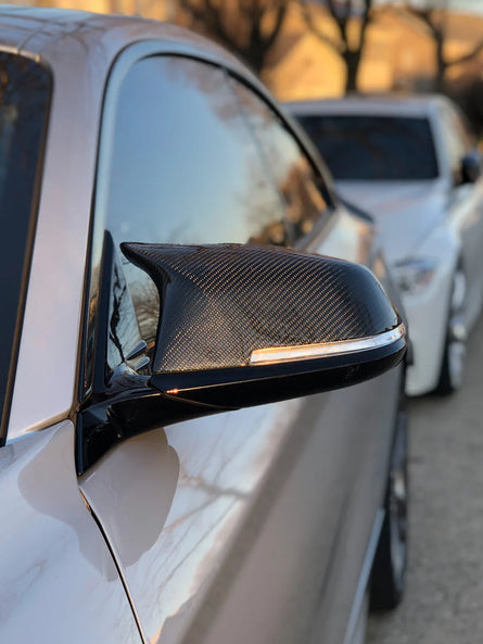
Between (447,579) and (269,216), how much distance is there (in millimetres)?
1637

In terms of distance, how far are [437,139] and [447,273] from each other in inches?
56.8

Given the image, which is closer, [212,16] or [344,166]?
[344,166]

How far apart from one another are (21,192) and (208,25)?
15.0 metres

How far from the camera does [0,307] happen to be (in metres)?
1.27

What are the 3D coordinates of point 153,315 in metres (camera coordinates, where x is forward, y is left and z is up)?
(1.37, 0.13, 0.01)

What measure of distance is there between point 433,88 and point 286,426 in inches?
1032

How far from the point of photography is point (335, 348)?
1.18 meters

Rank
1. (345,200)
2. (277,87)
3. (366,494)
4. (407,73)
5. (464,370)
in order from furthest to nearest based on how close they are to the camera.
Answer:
(407,73) > (277,87) > (464,370) > (345,200) > (366,494)

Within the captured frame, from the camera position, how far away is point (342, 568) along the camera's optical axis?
1.82 meters

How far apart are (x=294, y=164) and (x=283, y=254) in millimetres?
1531

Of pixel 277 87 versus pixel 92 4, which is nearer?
pixel 92 4

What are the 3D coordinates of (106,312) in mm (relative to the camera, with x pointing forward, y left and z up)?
(1276, 180, 13)

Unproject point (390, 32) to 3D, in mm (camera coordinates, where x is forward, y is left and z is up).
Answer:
(35274, -5470, 10661)

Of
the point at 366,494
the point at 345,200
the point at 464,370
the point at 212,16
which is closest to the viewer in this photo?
the point at 366,494

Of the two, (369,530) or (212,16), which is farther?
(212,16)

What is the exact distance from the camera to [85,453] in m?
1.15

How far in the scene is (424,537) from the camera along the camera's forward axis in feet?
11.6

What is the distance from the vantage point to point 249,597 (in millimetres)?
1255

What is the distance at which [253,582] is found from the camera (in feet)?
4.19

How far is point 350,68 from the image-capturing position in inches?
727

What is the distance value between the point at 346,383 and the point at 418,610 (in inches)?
80.6

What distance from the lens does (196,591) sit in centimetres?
113
